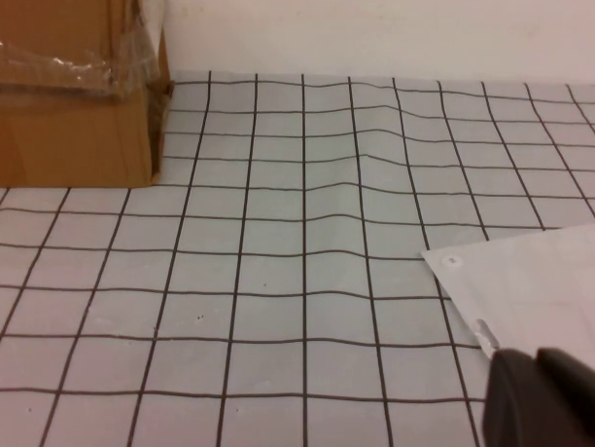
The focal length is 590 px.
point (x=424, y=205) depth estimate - 504 millimeters.
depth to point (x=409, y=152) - 560 millimeters.
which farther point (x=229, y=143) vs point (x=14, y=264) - Point (x=229, y=143).
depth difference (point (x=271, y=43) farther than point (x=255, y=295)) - 202 millimeters.
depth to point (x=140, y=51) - 413 millimeters.
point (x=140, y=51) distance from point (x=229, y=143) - 156 millimeters.
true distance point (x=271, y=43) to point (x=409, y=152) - 189 millimeters.
